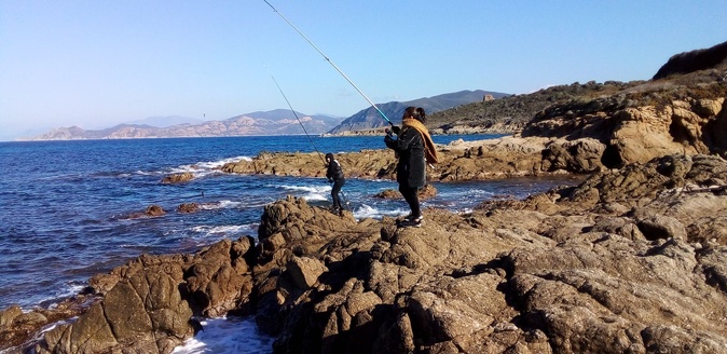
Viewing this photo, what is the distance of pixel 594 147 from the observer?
35.9 meters

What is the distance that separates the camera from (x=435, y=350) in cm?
477

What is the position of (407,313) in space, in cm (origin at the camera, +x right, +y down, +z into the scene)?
(45, 139, 530)

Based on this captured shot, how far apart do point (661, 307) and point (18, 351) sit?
34.2ft

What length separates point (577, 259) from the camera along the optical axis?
6.17 meters

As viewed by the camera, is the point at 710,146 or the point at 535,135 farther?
the point at 535,135

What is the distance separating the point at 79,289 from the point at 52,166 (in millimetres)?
60324

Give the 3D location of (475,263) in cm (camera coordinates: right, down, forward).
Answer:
(156, 122, 728)

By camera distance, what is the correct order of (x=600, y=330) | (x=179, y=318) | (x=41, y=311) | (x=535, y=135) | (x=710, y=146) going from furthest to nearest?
(x=535, y=135)
(x=710, y=146)
(x=41, y=311)
(x=179, y=318)
(x=600, y=330)

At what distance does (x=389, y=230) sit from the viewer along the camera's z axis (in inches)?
321

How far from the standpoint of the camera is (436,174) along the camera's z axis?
3634 cm

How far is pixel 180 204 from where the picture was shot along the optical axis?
27188 millimetres

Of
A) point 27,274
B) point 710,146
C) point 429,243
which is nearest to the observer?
point 429,243

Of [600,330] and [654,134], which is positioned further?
[654,134]

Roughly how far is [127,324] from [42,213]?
2143 centimetres

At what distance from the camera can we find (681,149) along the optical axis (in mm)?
34156

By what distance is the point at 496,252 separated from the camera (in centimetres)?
790

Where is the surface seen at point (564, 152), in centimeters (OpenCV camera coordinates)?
(1417, -171, 3662)

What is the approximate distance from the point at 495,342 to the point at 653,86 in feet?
154

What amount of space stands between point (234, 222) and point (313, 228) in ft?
31.5

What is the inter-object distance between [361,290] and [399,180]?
1.88 m

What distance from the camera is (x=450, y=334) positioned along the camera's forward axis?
4.84m

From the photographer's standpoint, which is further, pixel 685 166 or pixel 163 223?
pixel 163 223
